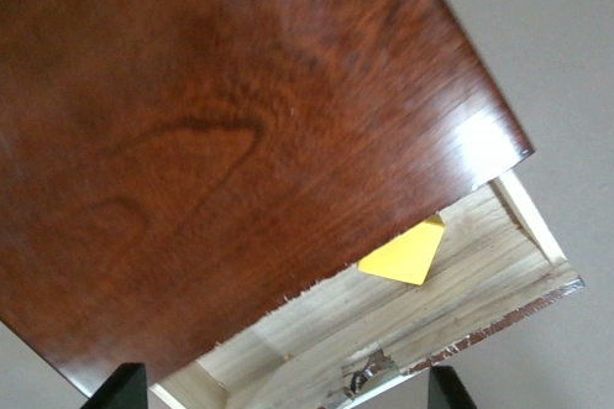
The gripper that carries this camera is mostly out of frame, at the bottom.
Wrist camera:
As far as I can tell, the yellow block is 330 mm from the camera.
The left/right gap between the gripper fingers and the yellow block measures 69 mm to the right.
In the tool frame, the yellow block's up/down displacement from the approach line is 13 mm up.
